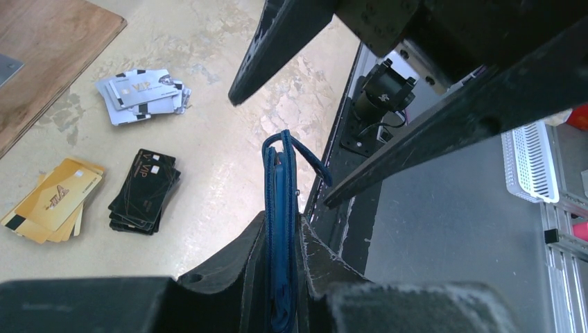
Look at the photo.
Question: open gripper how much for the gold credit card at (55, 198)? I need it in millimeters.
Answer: around 55 millimeters

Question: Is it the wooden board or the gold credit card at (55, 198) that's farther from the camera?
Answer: the wooden board

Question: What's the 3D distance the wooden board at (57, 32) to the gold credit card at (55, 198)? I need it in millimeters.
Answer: around 300 millimeters

